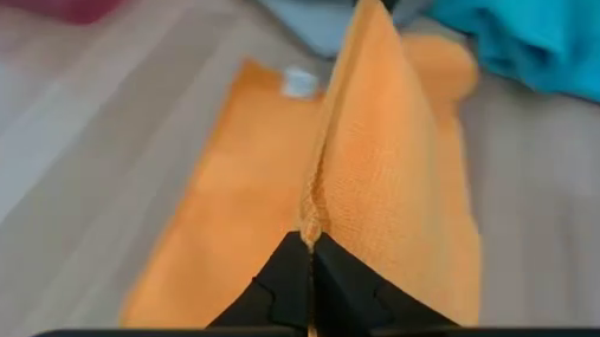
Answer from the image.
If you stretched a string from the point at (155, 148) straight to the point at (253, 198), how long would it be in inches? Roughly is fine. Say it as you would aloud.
three inches
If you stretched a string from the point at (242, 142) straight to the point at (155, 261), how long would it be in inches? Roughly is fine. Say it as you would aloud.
four inches
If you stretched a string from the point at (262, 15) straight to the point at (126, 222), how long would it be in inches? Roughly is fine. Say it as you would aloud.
nine inches
